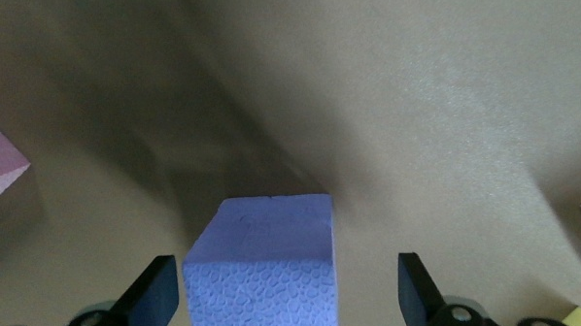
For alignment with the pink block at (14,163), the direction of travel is left.
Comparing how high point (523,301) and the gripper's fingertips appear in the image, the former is lower.
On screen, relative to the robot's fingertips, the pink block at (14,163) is higher.
